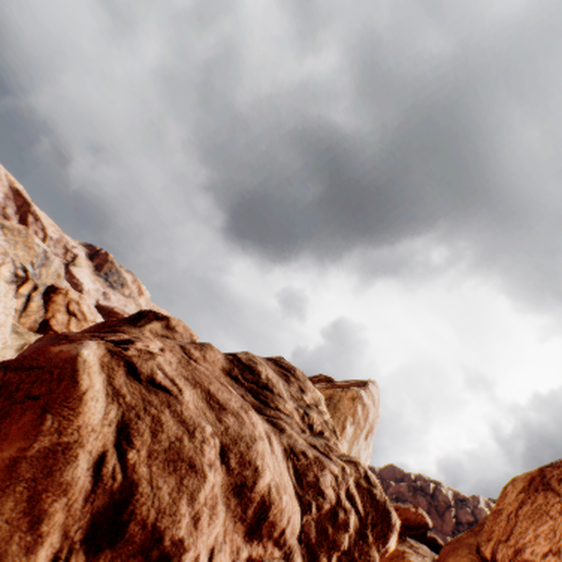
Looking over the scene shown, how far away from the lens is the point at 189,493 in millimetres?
11380

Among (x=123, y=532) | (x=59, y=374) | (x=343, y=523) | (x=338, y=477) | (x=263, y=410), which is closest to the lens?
(x=123, y=532)

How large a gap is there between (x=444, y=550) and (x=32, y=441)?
32501 millimetres

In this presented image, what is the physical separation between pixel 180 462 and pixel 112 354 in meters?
3.72

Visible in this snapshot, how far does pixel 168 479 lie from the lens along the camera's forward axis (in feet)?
37.0

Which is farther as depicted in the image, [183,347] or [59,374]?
[183,347]

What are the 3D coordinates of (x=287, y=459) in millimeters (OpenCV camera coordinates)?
(235, 6089, 15798)

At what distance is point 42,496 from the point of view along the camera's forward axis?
30.6 ft

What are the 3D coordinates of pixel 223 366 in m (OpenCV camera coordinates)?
(-2.34, 3.60, 19.43)

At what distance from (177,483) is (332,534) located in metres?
6.89

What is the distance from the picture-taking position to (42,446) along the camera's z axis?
9.81m

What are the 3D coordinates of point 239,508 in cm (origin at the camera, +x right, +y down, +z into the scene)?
(-113, 635, 1289)

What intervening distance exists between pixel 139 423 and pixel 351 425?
25.8 m

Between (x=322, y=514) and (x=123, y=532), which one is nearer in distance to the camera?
(x=123, y=532)

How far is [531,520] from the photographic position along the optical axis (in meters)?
27.5

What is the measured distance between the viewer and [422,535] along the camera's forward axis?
136 ft

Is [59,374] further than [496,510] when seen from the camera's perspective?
No

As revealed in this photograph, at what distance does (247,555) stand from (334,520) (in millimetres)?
4146

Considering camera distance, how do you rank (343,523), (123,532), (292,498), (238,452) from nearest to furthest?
(123,532)
(238,452)
(292,498)
(343,523)

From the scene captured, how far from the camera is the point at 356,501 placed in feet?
55.4

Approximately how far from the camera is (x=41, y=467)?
31.5ft

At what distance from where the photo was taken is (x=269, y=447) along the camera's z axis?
1526 cm

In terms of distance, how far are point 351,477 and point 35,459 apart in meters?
11.6
